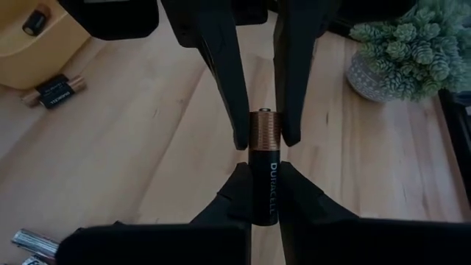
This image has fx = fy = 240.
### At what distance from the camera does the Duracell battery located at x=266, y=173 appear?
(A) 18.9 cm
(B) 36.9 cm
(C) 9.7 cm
C

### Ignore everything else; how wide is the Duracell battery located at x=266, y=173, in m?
0.011 m

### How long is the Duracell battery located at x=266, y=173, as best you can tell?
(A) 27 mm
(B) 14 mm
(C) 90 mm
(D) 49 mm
D

